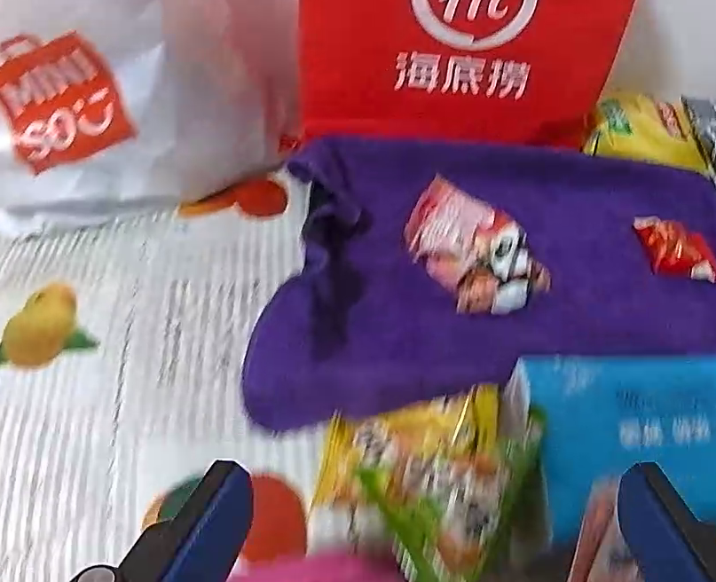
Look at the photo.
Measured from the camera, the spot at pixel (412, 379) is 25.6 cm away.
Relative to the camera, the spot at pixel (636, 78) sits at a depth of 48.6 cm.
The spot at pixel (77, 347) appears at a camera distance of 30.2 cm.
Looking through the camera, the spot at pixel (479, 551) is about 16.5 cm away.
The real-world distance between the spot at pixel (239, 420) and the spot at pixel (636, 78) is approximately 50.0 cm.
From the viewpoint of this photo, the spot at pixel (52, 3) is 23.3 cm away.
A string stretched from the spot at pixel (52, 3) to the spot at pixel (373, 26) would measure 20.3 cm.
Seen from the camera, the spot at pixel (239, 420) lies at a depth of 27.6 cm.
